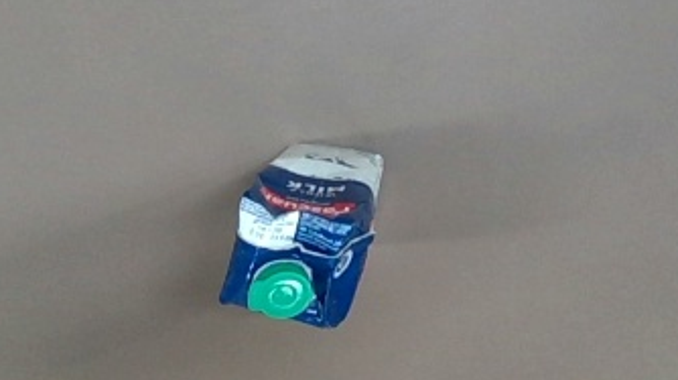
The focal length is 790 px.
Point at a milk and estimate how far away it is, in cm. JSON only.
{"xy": [305, 240], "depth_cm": 41.7}
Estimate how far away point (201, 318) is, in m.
0.63
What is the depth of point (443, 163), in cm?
61.2
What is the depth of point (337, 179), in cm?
49.3
